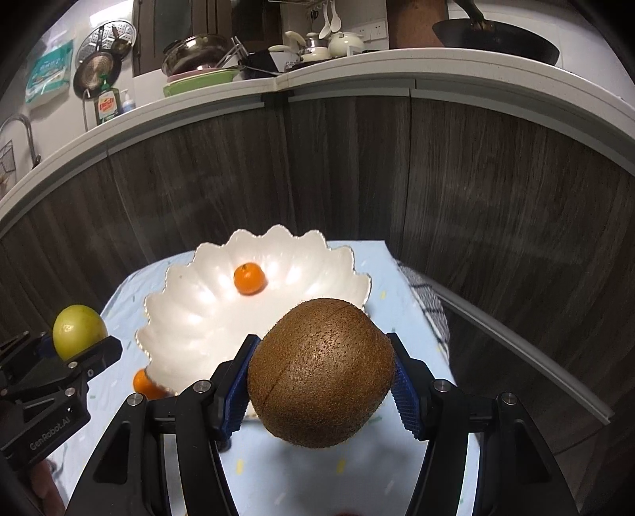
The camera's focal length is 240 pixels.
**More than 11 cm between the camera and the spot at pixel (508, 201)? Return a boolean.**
True

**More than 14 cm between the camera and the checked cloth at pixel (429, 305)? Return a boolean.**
True

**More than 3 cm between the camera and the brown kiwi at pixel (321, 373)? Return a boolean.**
True

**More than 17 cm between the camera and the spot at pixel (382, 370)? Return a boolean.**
False

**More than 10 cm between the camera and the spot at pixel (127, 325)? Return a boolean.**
True

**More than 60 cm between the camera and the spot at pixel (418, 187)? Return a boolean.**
False

